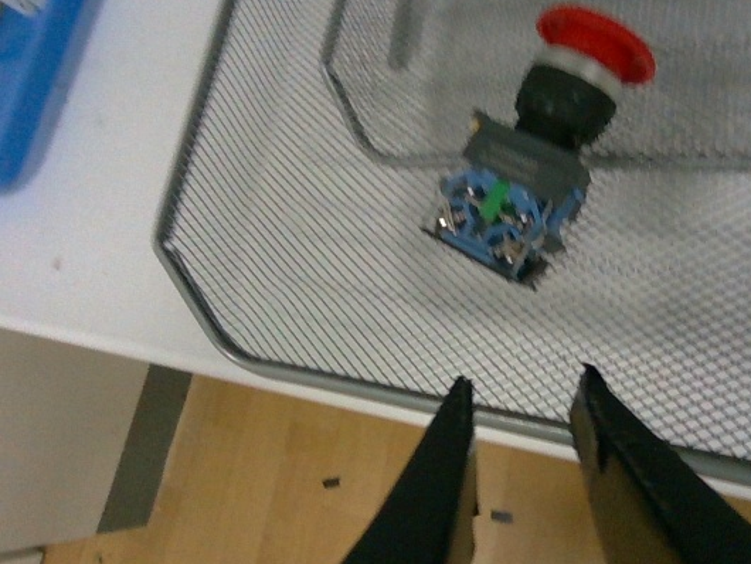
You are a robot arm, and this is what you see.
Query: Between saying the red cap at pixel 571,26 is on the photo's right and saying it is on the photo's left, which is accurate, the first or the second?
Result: the first
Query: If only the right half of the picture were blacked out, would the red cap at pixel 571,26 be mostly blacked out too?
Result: yes
